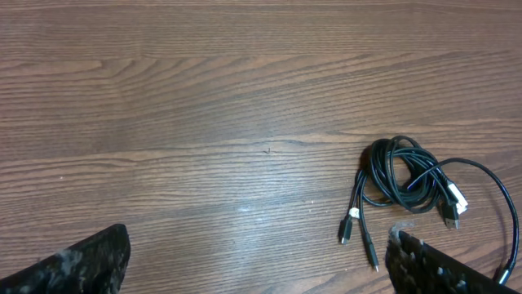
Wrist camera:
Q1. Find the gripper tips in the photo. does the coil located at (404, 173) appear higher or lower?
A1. higher

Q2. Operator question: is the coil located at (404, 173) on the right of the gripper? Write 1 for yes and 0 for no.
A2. 1

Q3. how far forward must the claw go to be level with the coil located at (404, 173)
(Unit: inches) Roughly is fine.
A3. 9 inches

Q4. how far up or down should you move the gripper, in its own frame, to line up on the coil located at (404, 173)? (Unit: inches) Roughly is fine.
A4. 4 inches down

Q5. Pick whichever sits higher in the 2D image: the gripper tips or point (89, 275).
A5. the gripper tips

